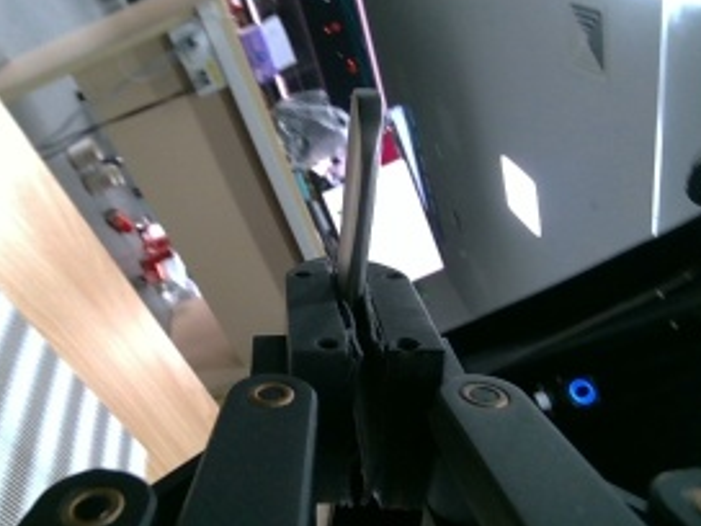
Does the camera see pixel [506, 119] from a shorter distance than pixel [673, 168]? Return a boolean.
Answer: false
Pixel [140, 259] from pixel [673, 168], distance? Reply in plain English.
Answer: Measured in 3D, the distance from pixel [140, 259] to pixel [673, 168] is 2.25 metres.
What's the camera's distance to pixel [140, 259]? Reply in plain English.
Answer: The z-distance from the camera to pixel [140, 259] is 2.25 metres.
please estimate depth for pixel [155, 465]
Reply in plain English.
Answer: Seen from the camera, pixel [155, 465] lies at a depth of 0.31 metres.
